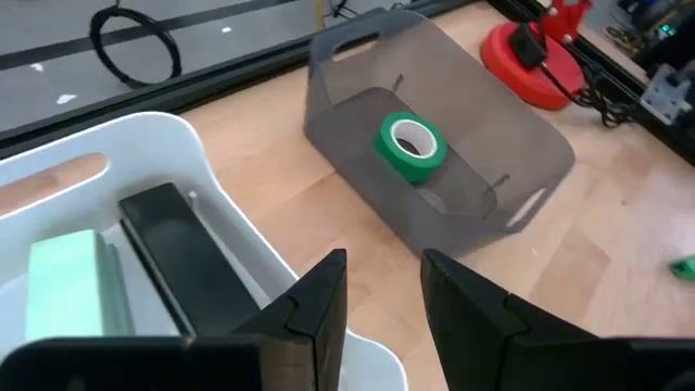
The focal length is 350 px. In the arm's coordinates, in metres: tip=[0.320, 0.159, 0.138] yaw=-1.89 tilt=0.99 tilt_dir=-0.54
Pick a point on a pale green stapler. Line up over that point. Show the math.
Pale green stapler: pixel (65, 288)
Going straight down, the gripper lands at: (296, 352)
Error right in the image ≈ -0.117 m
Error up in the image ≈ 0.011 m
Image right, in the arm's axes = (cos(yaw), sin(yaw)) = (cos(-1.89), sin(-1.89)) = (-0.314, -0.949)
Image up, in the arm's axes = (-sin(yaw), cos(yaw)) = (0.949, -0.314)
Move = error right · image right + error up · image up = -0.117 · (-0.314, -0.949) + 0.011 · (0.949, -0.314) = (0.047, 0.108) m
Target = tip + move = (0.320, 0.159) + (0.047, 0.108) = (0.367, 0.267) m
Length of the move = √(0.047² + 0.108²) = 0.118 m
Already lined up (within 0.02 m)? 0.118 ≥ 0.02, so no
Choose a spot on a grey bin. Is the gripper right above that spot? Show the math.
Grey bin: pixel (509, 120)
Going straight down, the gripper lands at: (296, 352)
Error right in the image ≈ 0.159 m
Error up in the image ≈ 0.186 m
Image right, in the arm's axes = (cos(yaw), sin(yaw)) = (cos(-1.89), sin(-1.89)) = (-0.314, -0.949)
Image up, in the arm's axes = (-sin(yaw), cos(yaw)) = (0.949, -0.314)
Move = error right · image right + error up · image up = 0.159 · (-0.314, -0.949) + 0.186 · (0.949, -0.314) = (0.127, -0.209) m
Target = tip + move = (0.320, 0.159) + (0.127, -0.209) = (0.447, -0.050) m
Length of the move = √(0.127² + (-0.209)²) = 0.245 m
Lined up (within 0.02 m)? 0.245 ≥ 0.02, so no
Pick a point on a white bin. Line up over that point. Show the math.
White bin: pixel (163, 150)
Going straight down, the gripper lands at: (296, 352)
Error right in the image ≈ -0.095 m
Error up in the image ≈ 0.087 m
Image right, in the arm's axes = (cos(yaw), sin(yaw)) = (cos(-1.89), sin(-1.89)) = (-0.314, -0.949)
Image up, in the arm's axes = (-sin(yaw), cos(yaw)) = (0.949, -0.314)
Move = error right · image right + error up · image up = -0.095 · (-0.314, -0.949) + 0.087 · (0.949, -0.314) = (0.112, 0.063) m
Target = tip + move = (0.320, 0.159) + (0.112, 0.063) = (0.432, 0.222) m
Length of the move = √(0.112² + 0.063²) = 0.129 m
Already lined up (within 0.02 m)? 0.129 ≥ 0.02, so no
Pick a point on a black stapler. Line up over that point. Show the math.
Black stapler: pixel (179, 254)
Going straight down, the gripper lands at: (296, 352)
Error right in the image ≈ -0.074 m
Error up in the image ≈ 0.031 m
Image right, in the arm's axes = (cos(yaw), sin(yaw)) = (cos(-1.89), sin(-1.89)) = (-0.314, -0.949)
Image up, in the arm's axes = (-sin(yaw), cos(yaw)) = (0.949, -0.314)
Move = error right · image right + error up · image up = -0.074 · (-0.314, -0.949) + 0.031 · (0.949, -0.314) = (0.053, 0.060) m
Target = tip + move = (0.320, 0.159) + (0.053, 0.060) = (0.373, 0.219) m
Length of the move = √(0.053² + 0.060²) = 0.080 m
Already lined up (within 0.02 m)? 0.080 ≥ 0.02, so no
